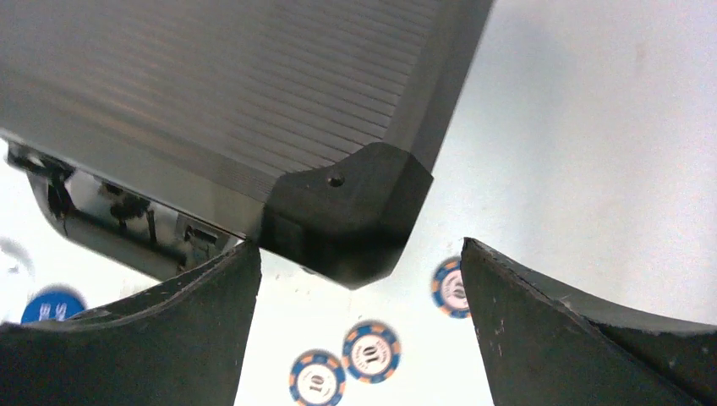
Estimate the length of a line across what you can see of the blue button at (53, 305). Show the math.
Real size: about 4.3 cm
Opposite edges: (25, 308), (82, 303)
Apparent size = sqrt((82 - 25)^2 + (308 - 303)^2) = 57 px
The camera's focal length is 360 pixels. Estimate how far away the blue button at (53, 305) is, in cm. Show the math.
Distance = focal length * real size / apparent size = 360 * 4.3 / 57 = 27.2 cm
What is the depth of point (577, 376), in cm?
6.9
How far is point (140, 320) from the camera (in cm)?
6.8
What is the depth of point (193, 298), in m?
0.09
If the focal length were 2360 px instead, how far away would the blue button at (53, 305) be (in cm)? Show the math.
Distance = focal length * real size / apparent size = 2360 * 4.3 / 57 = 178.0 cm
